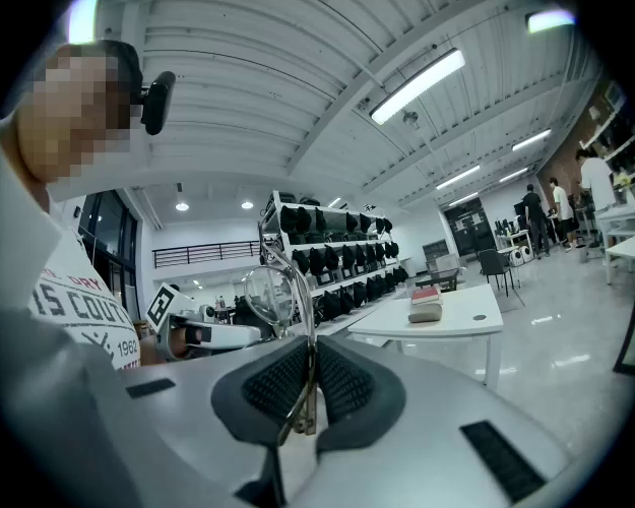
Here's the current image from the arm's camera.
Depth of pixel (311, 117) from the viewer? No need to be exact.
147 centimeters, roughly.
Depth of pixel (445, 168) from the viewer? No need to be exact.
292 centimeters, roughly.
Depth of pixel (438, 182) from the viewer? No need to be exact.
350 centimeters, roughly.
Depth of pixel (298, 259) from the viewer? No need to be exact.
119 centimeters, roughly.
